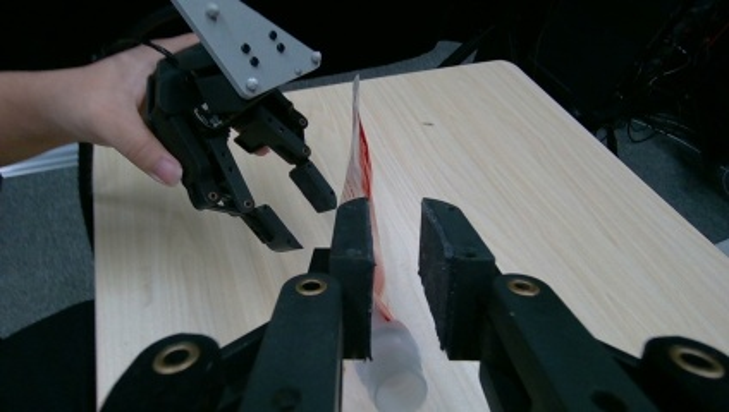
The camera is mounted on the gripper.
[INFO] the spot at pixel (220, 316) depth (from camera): 0.303 metres
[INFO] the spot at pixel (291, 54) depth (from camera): 0.201 metres
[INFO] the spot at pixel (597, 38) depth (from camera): 1.224 metres
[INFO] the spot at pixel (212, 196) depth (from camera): 0.221 metres
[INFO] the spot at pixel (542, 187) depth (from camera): 0.434 metres
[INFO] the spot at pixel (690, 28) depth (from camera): 1.347 metres
